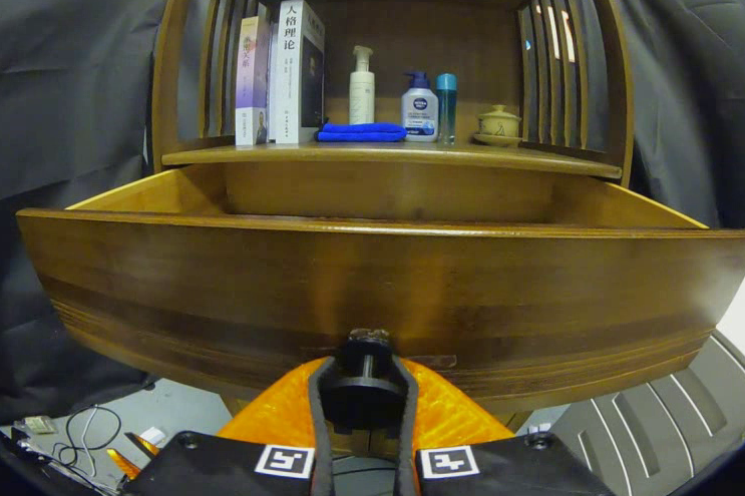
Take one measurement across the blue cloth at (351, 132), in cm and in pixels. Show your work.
True size ≈ 13.1 cm
Edges: (319, 132), (405, 132)
Apparent size = 405 - 319 = 86 px
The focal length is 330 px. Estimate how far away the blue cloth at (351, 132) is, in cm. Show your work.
Depth = focal length · true size / apparent size = 330 · 13.1 / 86 = 50.3 cm
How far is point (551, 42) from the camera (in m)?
0.386
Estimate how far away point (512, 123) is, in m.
0.490
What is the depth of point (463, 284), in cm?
12.9
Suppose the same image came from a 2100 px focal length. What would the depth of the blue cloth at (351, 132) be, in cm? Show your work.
Depth = focal length · true size / apparent size = 2100 · 13.1 / 86 = 319.9 cm
